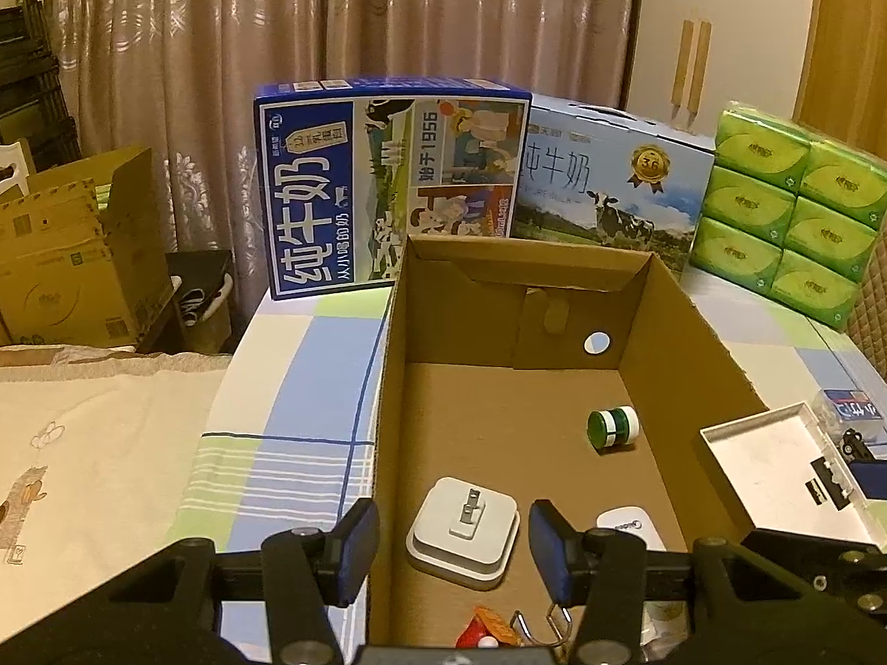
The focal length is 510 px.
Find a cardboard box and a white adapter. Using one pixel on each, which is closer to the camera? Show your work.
Cardboard box: at (360, 162), depth ≈ 46.0 cm
White adapter: at (462, 533), depth ≈ 29.4 cm
Compare the depths: 29.4 < 46.0
Closer: white adapter
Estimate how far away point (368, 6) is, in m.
1.090
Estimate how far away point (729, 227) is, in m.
0.619
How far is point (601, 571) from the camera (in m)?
0.086
